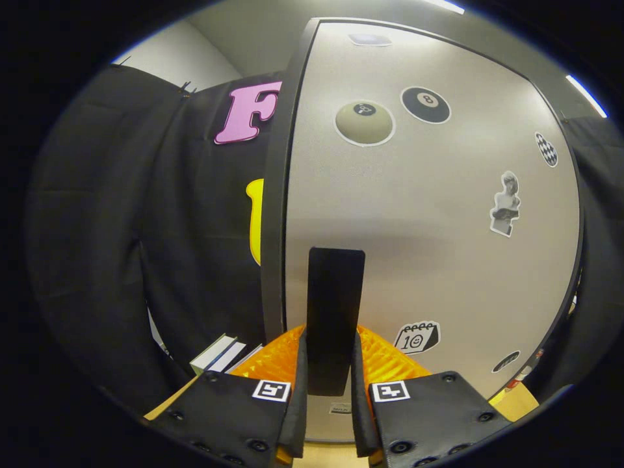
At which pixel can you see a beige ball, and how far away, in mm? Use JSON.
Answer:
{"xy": [364, 122], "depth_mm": 138}

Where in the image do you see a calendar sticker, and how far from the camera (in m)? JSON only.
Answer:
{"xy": [416, 337], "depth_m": 0.141}

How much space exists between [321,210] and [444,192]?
0.093m

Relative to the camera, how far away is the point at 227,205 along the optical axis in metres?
0.630

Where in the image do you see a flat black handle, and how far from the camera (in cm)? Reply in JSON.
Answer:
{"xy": [335, 312], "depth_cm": 11.3}

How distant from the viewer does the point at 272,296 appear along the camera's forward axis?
15.0 cm

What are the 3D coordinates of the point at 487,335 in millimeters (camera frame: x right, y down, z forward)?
(170, 115, 132)

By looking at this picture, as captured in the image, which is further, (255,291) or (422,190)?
(255,291)

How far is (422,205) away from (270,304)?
0.139 m

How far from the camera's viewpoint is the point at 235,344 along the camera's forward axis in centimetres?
44.3

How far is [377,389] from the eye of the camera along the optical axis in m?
0.055

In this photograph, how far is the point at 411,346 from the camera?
143 millimetres

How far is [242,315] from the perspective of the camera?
0.628 m

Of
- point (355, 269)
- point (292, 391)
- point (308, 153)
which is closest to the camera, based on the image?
point (292, 391)

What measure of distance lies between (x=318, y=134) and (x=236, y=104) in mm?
746

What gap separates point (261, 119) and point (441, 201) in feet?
2.250

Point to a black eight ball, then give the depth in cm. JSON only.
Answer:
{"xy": [426, 104], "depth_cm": 12.9}

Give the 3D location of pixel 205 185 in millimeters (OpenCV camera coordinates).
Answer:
(-364, -189, 645)

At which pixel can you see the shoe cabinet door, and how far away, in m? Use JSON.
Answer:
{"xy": [428, 214], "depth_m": 0.135}

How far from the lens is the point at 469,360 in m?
0.136

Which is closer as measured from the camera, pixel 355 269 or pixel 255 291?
pixel 355 269

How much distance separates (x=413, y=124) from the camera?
13.2cm
